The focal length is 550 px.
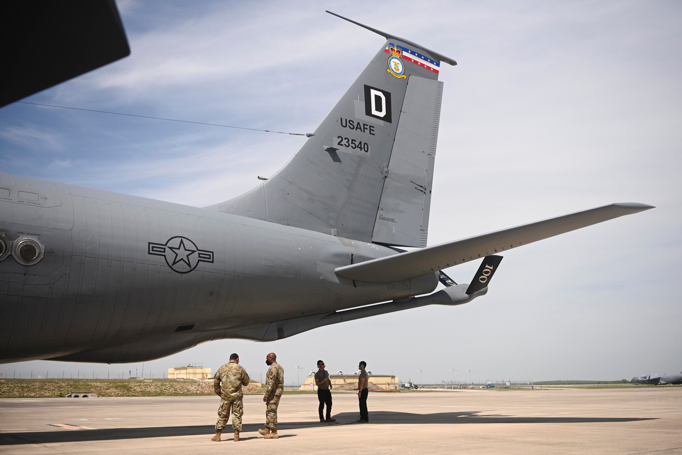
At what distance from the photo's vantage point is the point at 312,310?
13.2 meters

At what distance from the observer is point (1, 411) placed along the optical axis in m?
18.4

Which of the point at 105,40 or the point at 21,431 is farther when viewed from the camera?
the point at 21,431

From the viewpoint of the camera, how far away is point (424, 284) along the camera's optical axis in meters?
14.4

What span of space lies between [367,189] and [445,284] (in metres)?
3.32

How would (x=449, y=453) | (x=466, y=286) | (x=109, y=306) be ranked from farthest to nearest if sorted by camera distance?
(x=466, y=286) > (x=109, y=306) > (x=449, y=453)

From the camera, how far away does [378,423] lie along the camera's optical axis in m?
13.0

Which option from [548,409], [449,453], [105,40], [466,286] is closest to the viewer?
[105,40]

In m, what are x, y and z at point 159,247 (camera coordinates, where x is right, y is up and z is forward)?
(-3.50, -0.39, 10.64)

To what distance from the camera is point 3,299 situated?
9062 millimetres

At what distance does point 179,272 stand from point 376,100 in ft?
25.7

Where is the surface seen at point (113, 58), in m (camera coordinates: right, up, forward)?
(-0.79, 0.59, 1.92)

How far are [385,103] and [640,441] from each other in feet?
34.8

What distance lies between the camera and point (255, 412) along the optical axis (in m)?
19.2

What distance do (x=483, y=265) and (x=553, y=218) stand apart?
12.2 feet

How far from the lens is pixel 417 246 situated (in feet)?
51.0

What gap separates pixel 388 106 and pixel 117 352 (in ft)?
31.5

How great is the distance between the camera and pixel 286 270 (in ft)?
40.5

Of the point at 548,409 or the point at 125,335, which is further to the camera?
the point at 548,409

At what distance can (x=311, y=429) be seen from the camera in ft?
38.0

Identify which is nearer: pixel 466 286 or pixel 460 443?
pixel 460 443

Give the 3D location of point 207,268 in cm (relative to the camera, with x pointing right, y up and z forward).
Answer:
(-269, -83, 1115)

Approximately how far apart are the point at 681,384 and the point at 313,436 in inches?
2927
